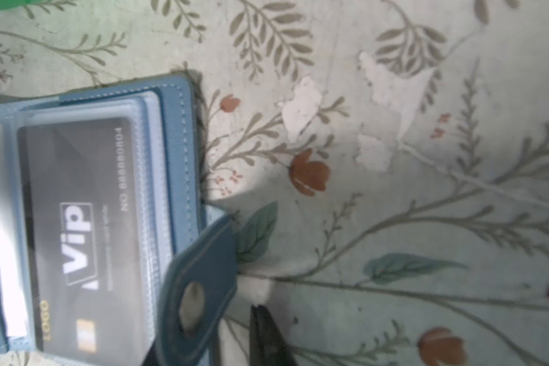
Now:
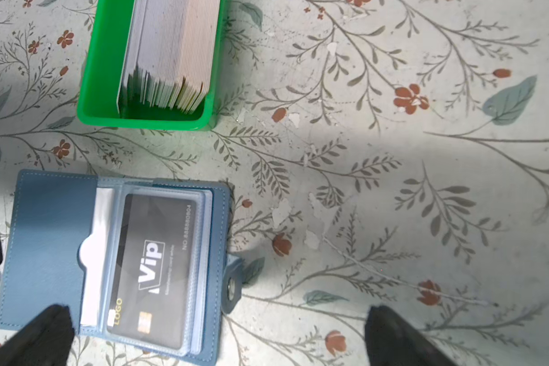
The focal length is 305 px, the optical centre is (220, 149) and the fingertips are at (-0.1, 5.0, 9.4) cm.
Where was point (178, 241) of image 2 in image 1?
[112, 197]
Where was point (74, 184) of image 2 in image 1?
out of view
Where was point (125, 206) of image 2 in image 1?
[20, 150]
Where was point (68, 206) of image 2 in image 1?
out of view
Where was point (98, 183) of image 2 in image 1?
out of view
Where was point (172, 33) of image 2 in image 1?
out of view
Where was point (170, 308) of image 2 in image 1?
[121, 311]
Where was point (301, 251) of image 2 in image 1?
[353, 180]
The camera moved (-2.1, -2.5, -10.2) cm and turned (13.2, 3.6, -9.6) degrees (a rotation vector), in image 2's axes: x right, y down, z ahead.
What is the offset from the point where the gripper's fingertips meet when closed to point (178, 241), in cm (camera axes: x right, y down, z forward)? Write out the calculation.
Same point in image 1: (112, 197)
Lens distortion: small
Corrected for the turn = (112, 197) rotated by (-13.2, -3.6, 9.6) degrees = (69, 252)
Disparity in x = 69 - 178 = -109 px
Pixels from centre = 69 - 220 = -151 px
Depth = (focal length · move right - pixels from centre · move ahead) / disparity = (305 · (-2.1) - (-151) · (-10.2)) / (-109) = (-640.5 - 1540.2) / (-109) = -2180.7 / (-109) = 20.0 cm
Right of the camera ≈ -2.7 cm
Down from the camera ≈ 5.7 cm
From the fingertips = (right, down, depth) - fingertips = (-2.7, 5.7, 20.0) - (-0.1, 5.0, 9.4) = (-2.6, 0.7, 10.6) cm
Is that point where the fingertips would close? no
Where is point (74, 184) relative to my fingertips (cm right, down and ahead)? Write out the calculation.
Same point in image 1: out of view, so can't triangulate
Estimated depth ≈ 22.2 cm
Right of the camera = (x - centre x) · depth / focal length = (74 - 220) · 22.2 / 305 = -10.6 cm
Down from the camera = (y - centre y) · depth / focal length = (184 - 149) · 22.2 / 305 = 2.5 cm
From the fingertips = (right, down, depth) - fingertips = (-10.6, 2.5, 22.2) - (-0.1, 5.0, 9.4) = (-10.5, -2.5, 12.8) cm
Is that point where the fingertips would close? no
